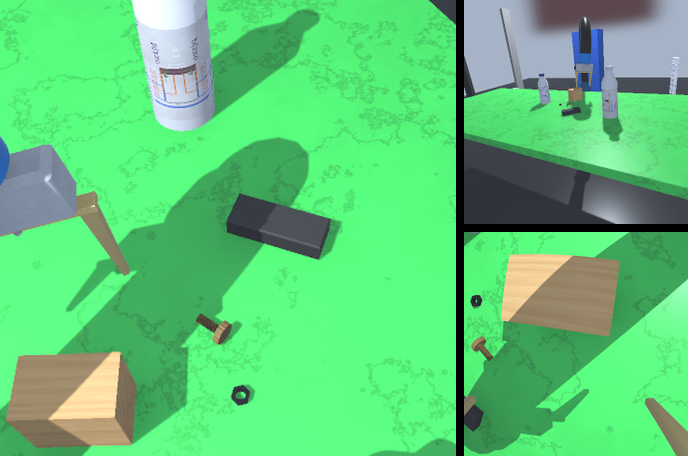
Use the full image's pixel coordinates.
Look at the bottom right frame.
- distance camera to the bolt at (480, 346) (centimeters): 17.4
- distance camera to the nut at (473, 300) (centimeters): 17.7
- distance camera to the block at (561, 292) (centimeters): 9.8
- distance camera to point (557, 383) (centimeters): 18.0
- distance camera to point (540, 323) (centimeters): 10.3
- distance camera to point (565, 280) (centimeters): 9.6
